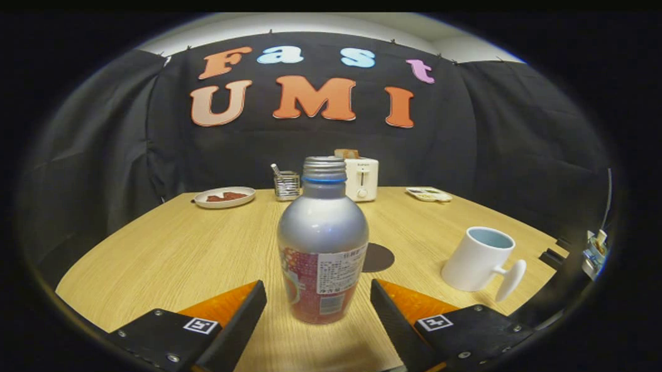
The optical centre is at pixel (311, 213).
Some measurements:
position of the white toaster wrt camera, x right, y down, z forward, units centimetres?
Answer: (14.1, -10.9, 54.8)
The camera defines the axes x right, y down, z forward. What's the position of the white cup relative to it in centimetres?
Answer: (16.8, 5.2, 14.9)
Give the silver bottle's coordinates in the camera frame, in centimetres, with axes x right, y down, z forward.
Answer: (0.7, 1.9, 11.9)
